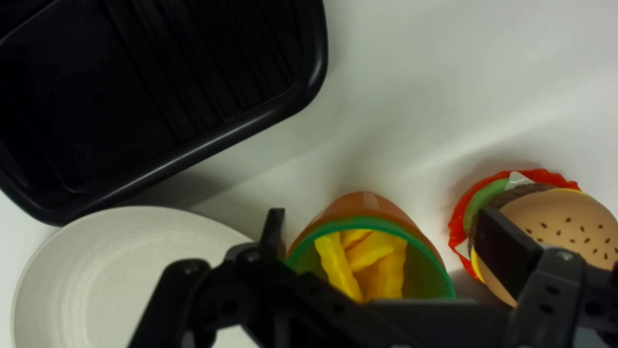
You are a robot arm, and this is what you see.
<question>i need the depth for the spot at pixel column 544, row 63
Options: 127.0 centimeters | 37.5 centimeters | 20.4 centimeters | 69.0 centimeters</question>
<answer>20.4 centimeters</answer>
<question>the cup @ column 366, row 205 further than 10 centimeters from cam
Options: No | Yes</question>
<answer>Yes</answer>
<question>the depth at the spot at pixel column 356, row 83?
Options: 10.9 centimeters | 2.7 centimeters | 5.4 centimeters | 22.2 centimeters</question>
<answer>22.2 centimeters</answer>
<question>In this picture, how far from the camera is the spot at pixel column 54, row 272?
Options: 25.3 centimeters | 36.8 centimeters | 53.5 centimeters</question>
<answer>25.3 centimeters</answer>
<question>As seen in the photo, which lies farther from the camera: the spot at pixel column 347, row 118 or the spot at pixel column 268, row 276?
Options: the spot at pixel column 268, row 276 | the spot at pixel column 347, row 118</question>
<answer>the spot at pixel column 347, row 118</answer>
